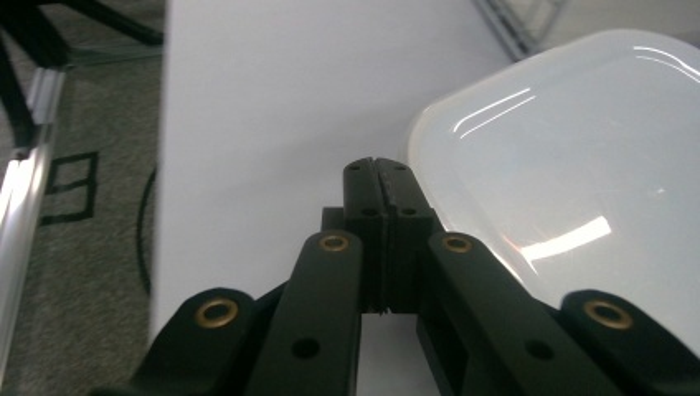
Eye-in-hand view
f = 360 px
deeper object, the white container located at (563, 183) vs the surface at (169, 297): the white container located at (563, 183)
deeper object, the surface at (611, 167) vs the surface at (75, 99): the surface at (75, 99)
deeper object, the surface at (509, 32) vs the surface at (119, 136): the surface at (119, 136)
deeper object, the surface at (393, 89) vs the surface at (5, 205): the surface at (5, 205)
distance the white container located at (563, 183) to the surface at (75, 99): 129.3 centimeters
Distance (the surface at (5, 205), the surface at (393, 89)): 105.0 centimeters
